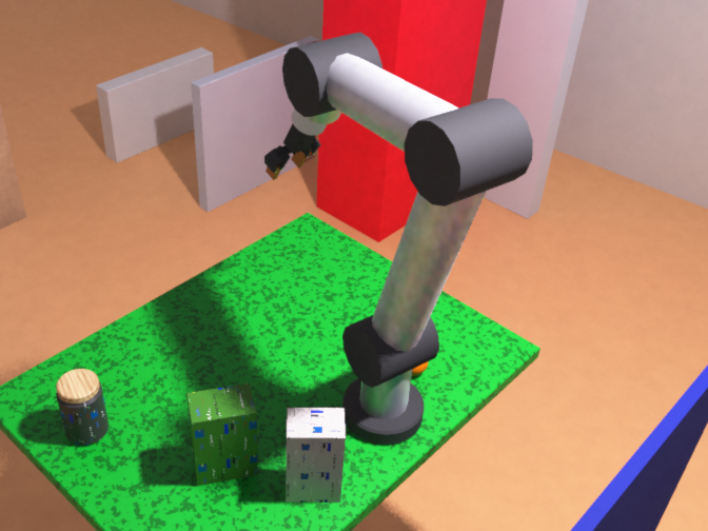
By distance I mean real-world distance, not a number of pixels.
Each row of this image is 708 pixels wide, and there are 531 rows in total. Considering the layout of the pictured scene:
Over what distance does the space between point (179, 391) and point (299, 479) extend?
0.328m

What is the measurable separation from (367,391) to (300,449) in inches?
8.04

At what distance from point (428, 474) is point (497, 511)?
23.3 cm

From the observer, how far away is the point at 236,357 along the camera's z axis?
1579mm

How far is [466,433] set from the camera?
8.852 ft

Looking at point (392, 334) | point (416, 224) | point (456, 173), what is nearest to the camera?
point (456, 173)

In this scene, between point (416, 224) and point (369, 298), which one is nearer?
point (416, 224)

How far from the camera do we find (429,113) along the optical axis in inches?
42.12

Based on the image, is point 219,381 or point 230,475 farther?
point 219,381

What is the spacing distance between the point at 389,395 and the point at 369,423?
6.7 cm

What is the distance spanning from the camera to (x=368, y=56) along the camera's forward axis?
1.286 meters

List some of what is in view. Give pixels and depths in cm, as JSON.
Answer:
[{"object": "box", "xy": [314, 454], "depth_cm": 126.0}, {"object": "jar", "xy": [82, 407], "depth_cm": 133.5}]

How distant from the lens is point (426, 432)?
146.4 centimetres

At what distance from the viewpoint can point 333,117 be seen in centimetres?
134.5

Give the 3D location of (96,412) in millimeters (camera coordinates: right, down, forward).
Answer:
(-425, 242, 1361)

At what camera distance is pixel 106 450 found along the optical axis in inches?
54.76

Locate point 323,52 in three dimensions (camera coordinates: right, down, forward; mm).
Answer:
(-45, -323, 1258)

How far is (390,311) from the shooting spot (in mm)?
1264
